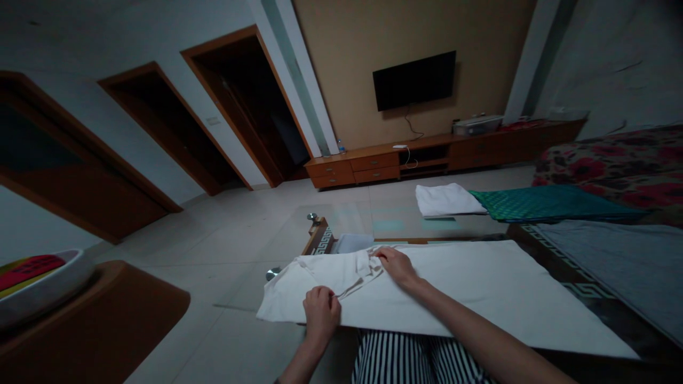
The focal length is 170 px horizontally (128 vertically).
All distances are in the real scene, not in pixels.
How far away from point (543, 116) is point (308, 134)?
2.27 metres

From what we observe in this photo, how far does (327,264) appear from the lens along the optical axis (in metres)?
0.52

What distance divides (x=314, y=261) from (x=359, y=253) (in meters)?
0.15

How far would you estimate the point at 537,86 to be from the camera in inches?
56.69

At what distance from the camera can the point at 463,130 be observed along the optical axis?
167.9 cm

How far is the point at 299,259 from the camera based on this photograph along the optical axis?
1.804 ft

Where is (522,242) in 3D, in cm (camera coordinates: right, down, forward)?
(73.6, 24.7, 68.6)

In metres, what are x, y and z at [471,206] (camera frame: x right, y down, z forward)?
(0.450, 0.041, 0.586)

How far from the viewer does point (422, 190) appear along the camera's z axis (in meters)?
0.77

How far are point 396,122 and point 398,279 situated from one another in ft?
6.94

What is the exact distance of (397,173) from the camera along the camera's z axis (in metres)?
1.85

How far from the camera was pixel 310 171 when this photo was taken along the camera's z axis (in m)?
1.92

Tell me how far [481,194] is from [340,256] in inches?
25.58

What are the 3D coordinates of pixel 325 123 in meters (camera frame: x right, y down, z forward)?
(-0.219, -1.137, 1.921)

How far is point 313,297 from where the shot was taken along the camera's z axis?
0.40 metres

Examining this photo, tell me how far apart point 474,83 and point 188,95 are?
9.848 feet

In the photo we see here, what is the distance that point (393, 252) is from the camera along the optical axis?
16.40 inches

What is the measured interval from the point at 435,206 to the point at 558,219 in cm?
33.2
